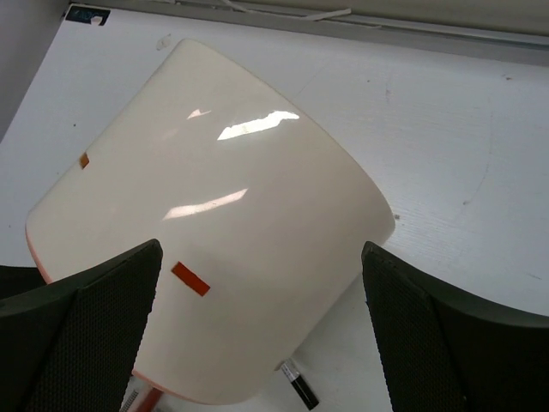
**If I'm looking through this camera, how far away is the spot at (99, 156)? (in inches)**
Approximately 8.1 inches.

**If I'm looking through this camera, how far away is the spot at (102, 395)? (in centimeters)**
10.0 centimeters.

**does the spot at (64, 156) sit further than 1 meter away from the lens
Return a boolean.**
False

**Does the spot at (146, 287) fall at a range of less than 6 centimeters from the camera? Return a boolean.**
False

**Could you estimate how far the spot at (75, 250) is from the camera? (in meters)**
Maybe 0.191 meters.

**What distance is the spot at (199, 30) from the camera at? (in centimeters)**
It's about 54.7 centimeters away.

